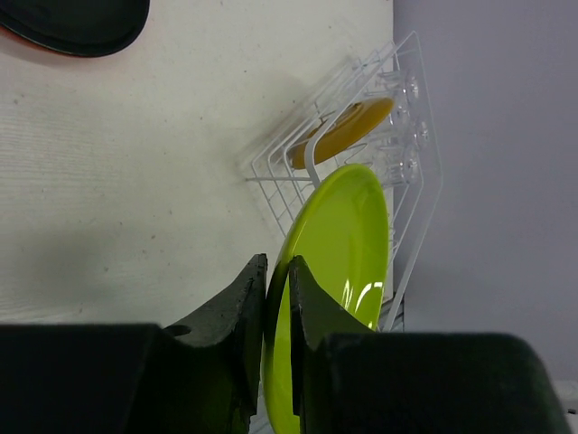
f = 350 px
1. How far is the spot at (347,234) from the spot at (149,219)? (Unit: m)
The spot at (347,234) and the spot at (149,219) sit about 0.195 m from each other.
2. How far is the spot at (455,282) from the spot at (343,147)? (Unit: m)
The spot at (455,282) and the spot at (343,147) sit about 0.546 m from each other.
3. How far is the spot at (40,202) from the spot at (258,317)? (Unit: m)
The spot at (40,202) and the spot at (258,317) sit about 0.227 m from each other.
4. checking depth order, the spot at (347,234) or the spot at (149,219) nearer the camera?
In this photo, of the spot at (347,234) and the spot at (149,219), the one closer to the camera is the spot at (347,234).
5. Between the spot at (455,282) and the spot at (343,147), what's closest to the camera?
For the spot at (455,282) versus the spot at (343,147), closer to the camera is the spot at (343,147).
